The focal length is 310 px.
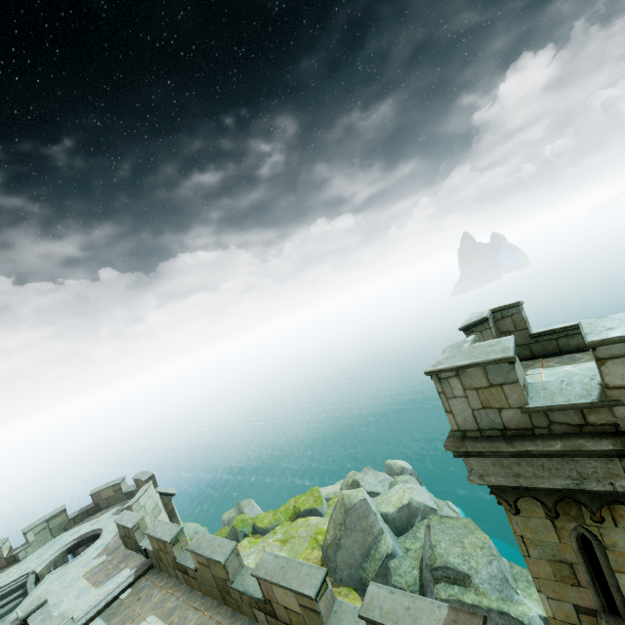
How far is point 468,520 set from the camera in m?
19.5

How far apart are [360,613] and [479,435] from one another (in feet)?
15.1

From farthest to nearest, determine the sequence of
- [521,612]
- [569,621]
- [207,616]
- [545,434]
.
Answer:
[521,612] > [207,616] > [569,621] > [545,434]

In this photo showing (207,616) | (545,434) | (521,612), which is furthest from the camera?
(521,612)

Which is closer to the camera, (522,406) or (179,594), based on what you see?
(522,406)

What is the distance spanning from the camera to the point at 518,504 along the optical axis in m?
5.18

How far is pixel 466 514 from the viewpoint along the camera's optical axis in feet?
128

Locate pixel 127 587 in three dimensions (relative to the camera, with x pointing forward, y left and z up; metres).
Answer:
(12.90, 7.64, -11.35)

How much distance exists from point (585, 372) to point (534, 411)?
2327 mm

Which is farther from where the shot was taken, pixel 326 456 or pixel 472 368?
pixel 326 456

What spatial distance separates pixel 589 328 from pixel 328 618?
27.1 feet

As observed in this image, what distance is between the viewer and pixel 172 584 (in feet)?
39.9

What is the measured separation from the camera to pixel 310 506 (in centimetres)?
2894

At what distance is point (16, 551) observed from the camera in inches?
749

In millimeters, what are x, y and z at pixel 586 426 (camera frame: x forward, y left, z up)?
(4191, -3674, -1526)

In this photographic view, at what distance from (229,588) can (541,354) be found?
36.8ft

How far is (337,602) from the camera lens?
7520 millimetres

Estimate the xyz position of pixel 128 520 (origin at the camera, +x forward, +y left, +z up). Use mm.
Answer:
(14961, 8813, -9935)

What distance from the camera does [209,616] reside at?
9977 millimetres

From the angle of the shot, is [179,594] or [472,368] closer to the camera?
[472,368]

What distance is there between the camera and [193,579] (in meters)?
11.3

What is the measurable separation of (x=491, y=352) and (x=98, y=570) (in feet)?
64.5

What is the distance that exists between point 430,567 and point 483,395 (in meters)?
18.5
